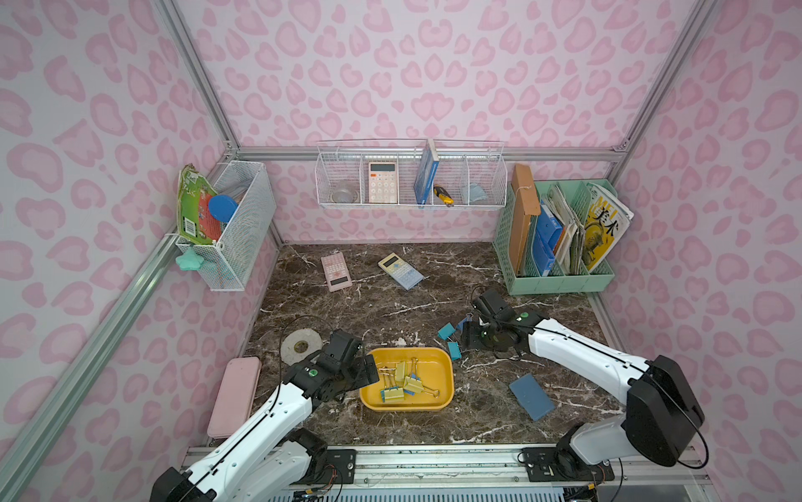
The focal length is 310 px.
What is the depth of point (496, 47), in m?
0.788
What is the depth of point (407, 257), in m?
1.185
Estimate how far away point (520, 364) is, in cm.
91.7
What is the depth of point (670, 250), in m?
0.840
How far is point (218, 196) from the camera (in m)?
0.794
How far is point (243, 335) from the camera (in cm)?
103.4
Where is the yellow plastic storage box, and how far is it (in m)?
(407, 382), 0.843 m
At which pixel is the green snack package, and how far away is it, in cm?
(196, 224), 71.0 cm
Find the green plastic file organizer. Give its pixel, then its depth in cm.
(550, 237), 97.7 cm
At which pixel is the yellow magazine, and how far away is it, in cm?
(607, 221), 99.2 cm
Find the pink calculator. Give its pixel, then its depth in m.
(335, 270), 1.131 m
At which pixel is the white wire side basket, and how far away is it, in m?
(228, 264), 0.744 m
